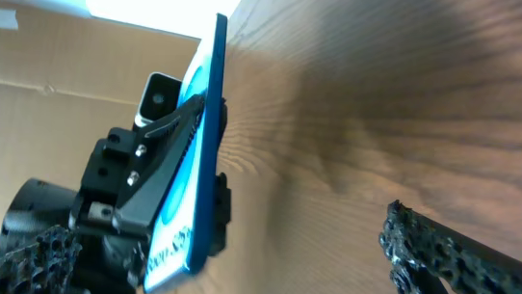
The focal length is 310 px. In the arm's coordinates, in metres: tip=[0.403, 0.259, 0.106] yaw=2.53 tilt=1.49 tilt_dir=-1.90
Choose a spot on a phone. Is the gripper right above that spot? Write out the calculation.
Phone: pixel (183, 230)
Going straight down, the gripper lands at: (511, 290)
Gap right in the image ~ -0.025 m
Gap up in the image ~ 0.018 m
Image right, in the arm's axes = (cos(yaw), sin(yaw)) = (cos(2.53), sin(2.53)) = (-0.819, 0.574)
Image up, in the arm's axes = (-sin(yaw), cos(yaw)) = (-0.574, -0.819)
Move = gap right * image right + gap up * image up = -0.025 * (-0.819, 0.574) + 0.018 * (-0.574, -0.819) = (0.010, -0.029) m
Goal = tip + move = (0.403, 0.259) + (0.010, -0.029) = (0.413, 0.230) m
Length of the move = sqrt(0.010**2 + (-0.029)**2) = 0.031 m
Lined up (within 0.02 m)? 0.031 >= 0.02, so no
